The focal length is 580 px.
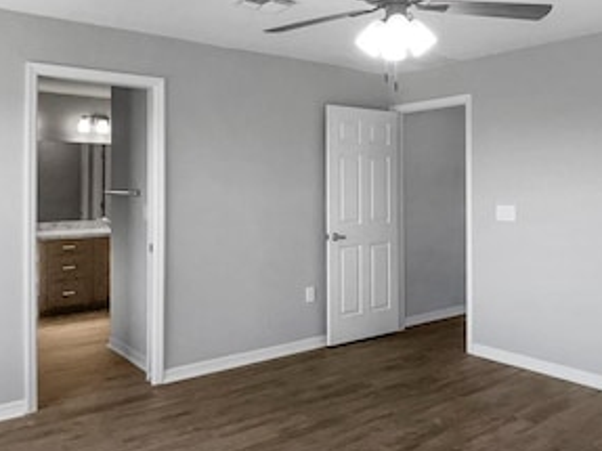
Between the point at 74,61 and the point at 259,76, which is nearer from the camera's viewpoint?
the point at 74,61

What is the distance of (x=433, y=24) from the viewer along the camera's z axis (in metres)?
3.55

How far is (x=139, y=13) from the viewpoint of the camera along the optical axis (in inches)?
138

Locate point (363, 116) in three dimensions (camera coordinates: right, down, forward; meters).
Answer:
(0.57, -0.99, 5.01)

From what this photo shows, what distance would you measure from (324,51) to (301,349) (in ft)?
7.98

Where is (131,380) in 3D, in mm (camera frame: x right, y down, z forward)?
(-1189, 1071, 4310)

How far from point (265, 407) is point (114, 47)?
8.39 feet

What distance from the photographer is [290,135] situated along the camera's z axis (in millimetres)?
4723

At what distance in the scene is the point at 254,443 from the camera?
328 centimetres

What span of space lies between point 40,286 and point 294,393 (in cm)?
337

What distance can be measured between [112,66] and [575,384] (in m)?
3.86

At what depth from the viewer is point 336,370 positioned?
444cm

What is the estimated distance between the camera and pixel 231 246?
4.49 m

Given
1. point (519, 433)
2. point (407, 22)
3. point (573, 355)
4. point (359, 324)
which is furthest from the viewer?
point (359, 324)

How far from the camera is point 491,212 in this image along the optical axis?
459 centimetres

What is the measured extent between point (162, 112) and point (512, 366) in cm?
323

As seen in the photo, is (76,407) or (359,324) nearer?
(76,407)

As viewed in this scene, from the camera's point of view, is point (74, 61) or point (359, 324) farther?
point (359, 324)

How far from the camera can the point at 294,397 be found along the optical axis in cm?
392

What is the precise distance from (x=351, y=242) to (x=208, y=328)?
1.41 meters

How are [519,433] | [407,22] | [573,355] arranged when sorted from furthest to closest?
[573,355] > [519,433] > [407,22]

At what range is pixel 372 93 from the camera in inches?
206

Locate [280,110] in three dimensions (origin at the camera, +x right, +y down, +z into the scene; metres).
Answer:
(-0.16, -0.96, 4.64)
